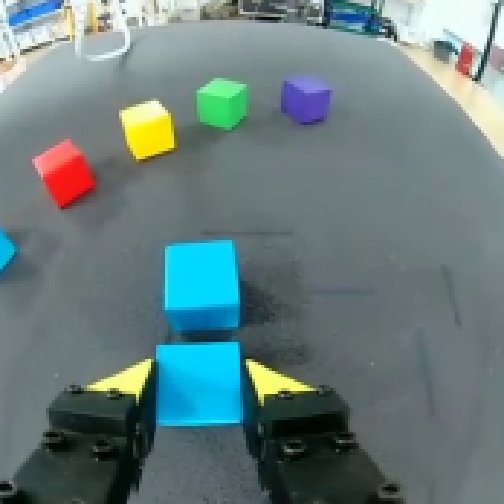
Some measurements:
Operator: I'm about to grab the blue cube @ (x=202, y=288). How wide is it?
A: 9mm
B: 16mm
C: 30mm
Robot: C
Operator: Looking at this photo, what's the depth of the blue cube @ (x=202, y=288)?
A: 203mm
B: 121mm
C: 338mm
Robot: B
